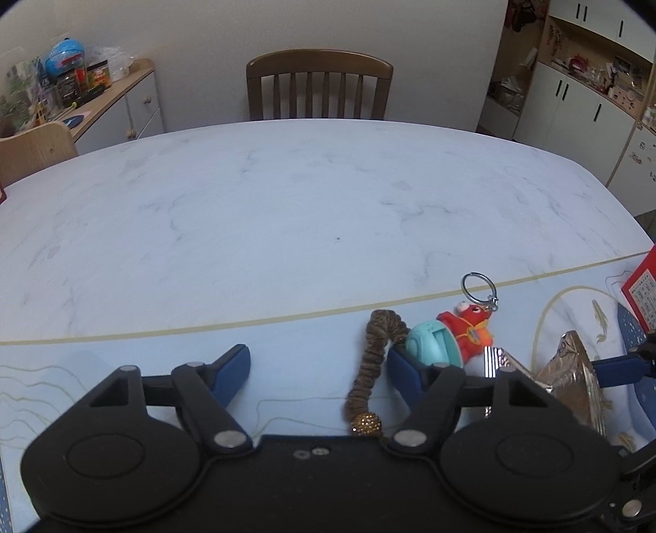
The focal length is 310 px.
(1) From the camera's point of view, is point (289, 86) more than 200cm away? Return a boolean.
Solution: false
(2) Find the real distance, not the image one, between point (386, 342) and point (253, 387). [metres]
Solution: 0.074m
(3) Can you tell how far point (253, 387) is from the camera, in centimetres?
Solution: 15.3cm
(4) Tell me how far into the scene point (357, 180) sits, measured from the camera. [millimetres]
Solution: 285mm
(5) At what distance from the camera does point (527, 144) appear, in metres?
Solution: 1.934m
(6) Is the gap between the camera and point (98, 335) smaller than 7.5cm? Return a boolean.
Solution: false
